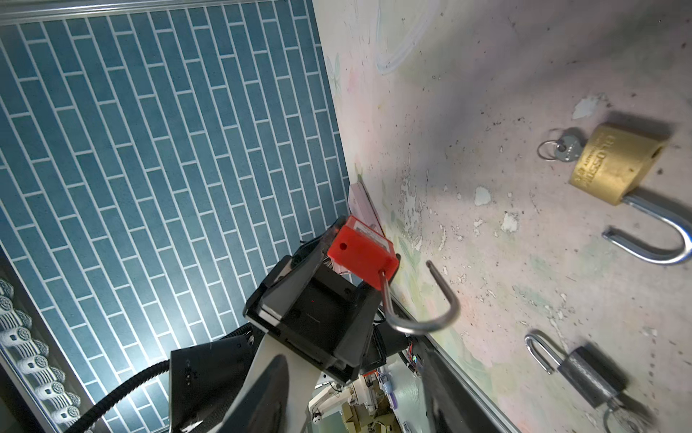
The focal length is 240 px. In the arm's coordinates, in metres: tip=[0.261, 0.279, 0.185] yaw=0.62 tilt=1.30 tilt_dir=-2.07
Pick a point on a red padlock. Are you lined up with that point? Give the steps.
Red padlock: pixel (361, 250)
Spot straight below the gripper: (660, 247)
Gap right in the picture ≈ -0.054 m
Gap up in the picture ≈ -0.014 m
Picture right, in the arm's axes = (cos(yaw), sin(yaw)) = (cos(0.62), sin(0.62)) = (0.814, 0.581)
Picture up, in the arm's axes = (-sin(yaw), cos(yaw)) = (-0.581, 0.814)
Move = gap right · picture right + gap up · picture up = -0.054 · (0.814, 0.581) + (-0.014) · (-0.581, 0.814) = (-0.036, -0.043) m
Target = tip + move = (0.261, 0.279) + (-0.036, -0.043) = (0.225, 0.236) m
Distance to move = √((-0.036)² + (-0.043)²) = 0.056 m
Lined up (within 0.02 m)? 0.056 ≥ 0.02, so no
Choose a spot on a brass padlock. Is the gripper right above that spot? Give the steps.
Brass padlock: pixel (621, 154)
Spot straight below the gripper: (660, 247)
Gap right in the picture ≈ -0.041 m
Gap up in the picture ≈ 0.029 m
Picture right, in the arm's axes = (cos(yaw), sin(yaw)) = (cos(0.62), sin(0.62)) = (0.814, 0.581)
Picture up, in the arm's axes = (-sin(yaw), cos(yaw)) = (-0.581, 0.814)
Move = gap right · picture right + gap up · picture up = -0.041 · (0.814, 0.581) + 0.029 · (-0.581, 0.814) = (-0.050, 0.000) m
Target = tip + move = (0.261, 0.279) + (-0.050, 0.000) = (0.211, 0.279) m
Distance to move = √((-0.050)² + 0.000²) = 0.050 m
Lined up (within 0.02 m)? 0.050 ≥ 0.02, so no
